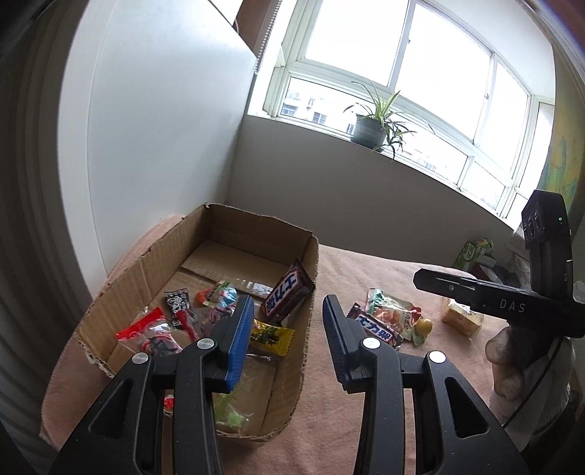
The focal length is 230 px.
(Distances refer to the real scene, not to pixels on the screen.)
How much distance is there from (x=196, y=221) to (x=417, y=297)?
15.07 inches

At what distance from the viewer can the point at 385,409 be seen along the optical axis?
0.05 m

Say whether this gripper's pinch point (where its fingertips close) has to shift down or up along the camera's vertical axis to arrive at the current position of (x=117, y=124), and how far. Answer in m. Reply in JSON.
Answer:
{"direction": "up", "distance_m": 0.154}

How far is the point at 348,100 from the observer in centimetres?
124.0

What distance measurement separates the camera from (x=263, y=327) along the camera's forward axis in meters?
0.20

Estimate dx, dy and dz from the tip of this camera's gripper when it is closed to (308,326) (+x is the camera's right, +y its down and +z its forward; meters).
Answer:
(0.017, 0.035, 0.045)

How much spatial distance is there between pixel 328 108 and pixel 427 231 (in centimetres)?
100.4

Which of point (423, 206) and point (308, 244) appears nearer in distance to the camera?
point (308, 244)

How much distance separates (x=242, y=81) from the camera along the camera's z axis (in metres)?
0.50

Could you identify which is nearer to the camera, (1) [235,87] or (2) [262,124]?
(1) [235,87]

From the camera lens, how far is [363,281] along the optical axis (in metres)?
0.35

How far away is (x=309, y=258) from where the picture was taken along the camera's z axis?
0.29 metres

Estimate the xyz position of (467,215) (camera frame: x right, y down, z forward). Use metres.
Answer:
(0.826, -0.127, 0.793)

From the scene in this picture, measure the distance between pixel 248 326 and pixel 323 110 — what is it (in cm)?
152.1

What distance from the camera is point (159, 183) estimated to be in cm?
29.2

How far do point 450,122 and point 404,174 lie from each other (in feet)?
3.90

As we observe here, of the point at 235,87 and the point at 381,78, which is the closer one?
the point at 235,87

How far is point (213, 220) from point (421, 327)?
1.123 feet

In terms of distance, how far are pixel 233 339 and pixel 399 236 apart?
914 millimetres

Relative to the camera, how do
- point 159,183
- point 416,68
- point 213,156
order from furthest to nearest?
point 416,68 → point 213,156 → point 159,183

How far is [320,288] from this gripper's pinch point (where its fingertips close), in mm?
190

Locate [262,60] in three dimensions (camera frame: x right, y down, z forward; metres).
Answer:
(-0.084, -0.593, 0.551)

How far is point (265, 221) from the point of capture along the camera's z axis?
0.31 meters

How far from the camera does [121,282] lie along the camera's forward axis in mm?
159

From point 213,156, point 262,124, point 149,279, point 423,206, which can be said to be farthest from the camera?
point 423,206

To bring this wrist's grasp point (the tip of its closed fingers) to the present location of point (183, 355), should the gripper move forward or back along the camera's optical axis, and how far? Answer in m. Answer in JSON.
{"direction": "back", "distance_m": 0.061}

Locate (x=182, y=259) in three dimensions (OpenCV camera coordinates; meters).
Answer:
(-0.139, 0.023, 0.273)
